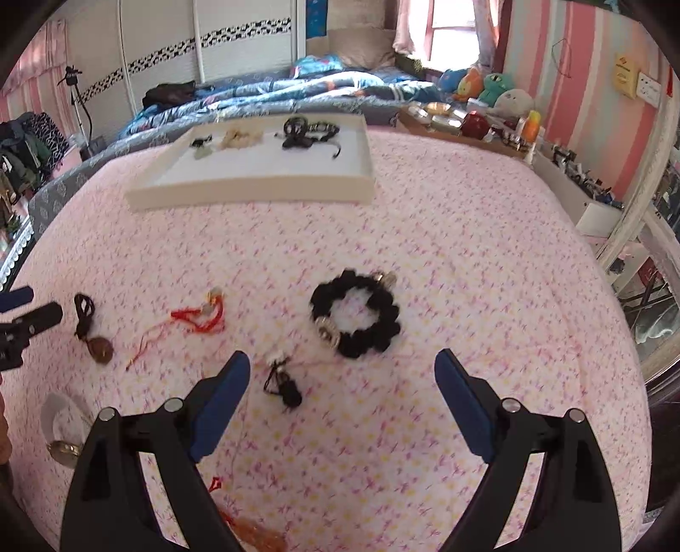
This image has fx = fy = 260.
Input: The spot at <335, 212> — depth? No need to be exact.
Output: 10 in
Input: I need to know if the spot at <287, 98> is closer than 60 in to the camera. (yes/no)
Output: yes
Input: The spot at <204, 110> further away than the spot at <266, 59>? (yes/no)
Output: no
